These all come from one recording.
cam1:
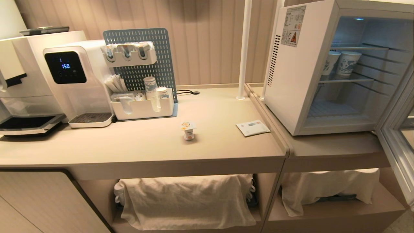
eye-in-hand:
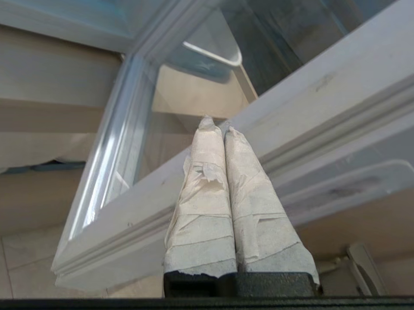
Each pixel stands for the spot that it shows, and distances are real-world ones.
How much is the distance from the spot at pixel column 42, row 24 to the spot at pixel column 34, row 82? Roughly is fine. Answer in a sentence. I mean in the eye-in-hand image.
The 3D distance between the spot at pixel column 42, row 24 and the spot at pixel column 34, row 82 comes to 8 cm.
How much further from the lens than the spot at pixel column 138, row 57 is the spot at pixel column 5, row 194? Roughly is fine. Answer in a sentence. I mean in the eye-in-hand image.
The depth of the spot at pixel column 5, row 194 exceeds that of the spot at pixel column 138, row 57 by 24 cm.
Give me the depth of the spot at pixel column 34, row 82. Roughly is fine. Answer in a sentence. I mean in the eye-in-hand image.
The z-distance from the camera to the spot at pixel column 34, row 82 is 36 cm.
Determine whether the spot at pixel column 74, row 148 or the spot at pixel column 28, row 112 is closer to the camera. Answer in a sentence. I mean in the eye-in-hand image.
When the spot at pixel column 74, row 148 and the spot at pixel column 28, row 112 are compared by distance to the camera, the closer is the spot at pixel column 28, row 112.
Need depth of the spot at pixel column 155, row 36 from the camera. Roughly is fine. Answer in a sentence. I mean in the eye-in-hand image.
The range from the camera to the spot at pixel column 155, row 36 is 44 cm.
